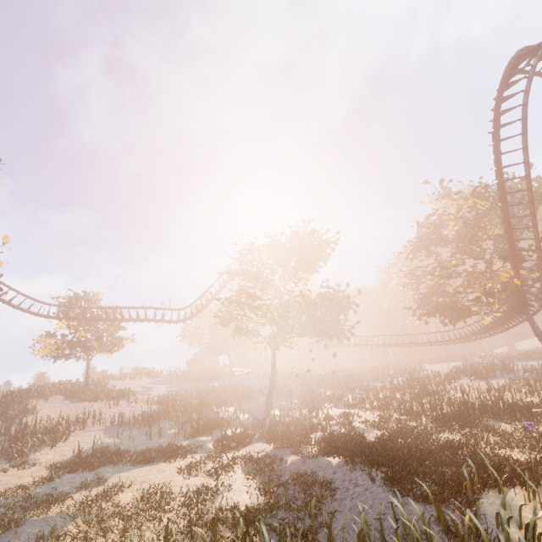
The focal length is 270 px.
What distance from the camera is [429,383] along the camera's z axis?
2755cm

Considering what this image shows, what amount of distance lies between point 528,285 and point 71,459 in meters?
33.9

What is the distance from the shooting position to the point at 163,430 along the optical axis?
789 inches

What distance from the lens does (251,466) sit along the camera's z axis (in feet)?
42.6

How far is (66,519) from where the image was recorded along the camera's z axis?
9633 mm

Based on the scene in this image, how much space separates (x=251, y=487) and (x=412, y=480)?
239 inches

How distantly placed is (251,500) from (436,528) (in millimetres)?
5937

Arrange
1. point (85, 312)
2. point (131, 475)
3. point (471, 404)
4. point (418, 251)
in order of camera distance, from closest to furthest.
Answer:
point (131, 475), point (471, 404), point (418, 251), point (85, 312)

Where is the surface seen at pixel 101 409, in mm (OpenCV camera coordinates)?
(-14900, 12151, 23781)

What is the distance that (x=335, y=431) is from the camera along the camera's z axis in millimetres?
16812

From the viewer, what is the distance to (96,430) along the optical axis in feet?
67.6

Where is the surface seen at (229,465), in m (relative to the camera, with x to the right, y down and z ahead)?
(-2.02, 9.58, 13.35)

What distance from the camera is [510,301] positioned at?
2516 cm

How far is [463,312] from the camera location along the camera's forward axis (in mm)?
25297

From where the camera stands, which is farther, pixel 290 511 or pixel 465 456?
pixel 465 456

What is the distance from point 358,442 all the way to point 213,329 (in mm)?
42570

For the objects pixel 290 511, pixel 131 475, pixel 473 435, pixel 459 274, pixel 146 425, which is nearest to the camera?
pixel 290 511

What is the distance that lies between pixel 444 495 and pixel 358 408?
586 inches

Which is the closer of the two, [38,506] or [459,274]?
[38,506]

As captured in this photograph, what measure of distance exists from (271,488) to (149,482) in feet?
20.0

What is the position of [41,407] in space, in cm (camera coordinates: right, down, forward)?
(-2255, 1346, 2667)

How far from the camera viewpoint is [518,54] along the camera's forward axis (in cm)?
1820

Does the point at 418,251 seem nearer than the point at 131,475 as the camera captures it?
No
